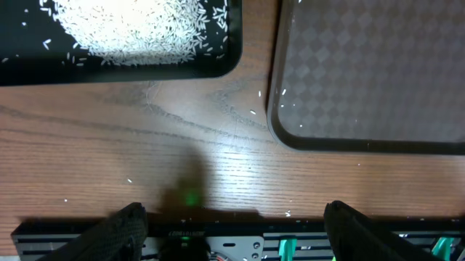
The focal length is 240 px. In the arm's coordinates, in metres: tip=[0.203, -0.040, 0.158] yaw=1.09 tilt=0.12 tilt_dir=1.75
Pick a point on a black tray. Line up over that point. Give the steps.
Black tray: pixel (36, 68)
Where the gripper would land: (218, 103)
Error right in the image ≈ -0.172 m
Error up in the image ≈ 0.038 m
Image right, in the arm's axes = (cos(yaw), sin(yaw)) = (cos(1.09), sin(1.09)) = (0.462, 0.887)
Image up, in the arm's axes = (-sin(yaw), cos(yaw)) = (-0.887, 0.462)
Move = error right × image right + error up × image up = -0.172 × (0.462, 0.887) + 0.038 × (-0.887, 0.462) = (-0.113, -0.135) m
Target = tip + move = (0.203, -0.040) + (-0.113, -0.135) = (0.090, -0.175) m
Length of the move = √((-0.113)² + (-0.135)²) = 0.176 m
Lined up to begin with (within 0.02 m)? 0.176 ≥ 0.02, so no
